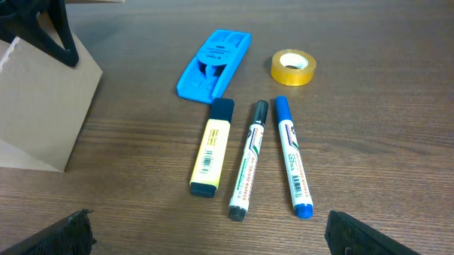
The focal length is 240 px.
Toward the yellow tape roll at pixel (289, 58), the yellow highlighter at pixel (207, 169) must move in the image in this vertical direction: up.
To avoid the blue-capped marker at pixel (302, 202), the gripper should sidestep left.
Which way the yellow highlighter at pixel (207, 169) moves to reach the blue-capped marker at pixel (302, 202), left or right in the image: right.
direction to move the yellow highlighter at pixel (207, 169) to reach the yellow tape roll at pixel (289, 58), left or right: right
The answer for where the yellow tape roll at pixel (289, 58) is vertically in the image relative to the blue-capped marker at pixel (302, 202) is up.
the yellow tape roll at pixel (289, 58) is the destination; in depth from the camera, the yellow highlighter at pixel (207, 169) goes farther
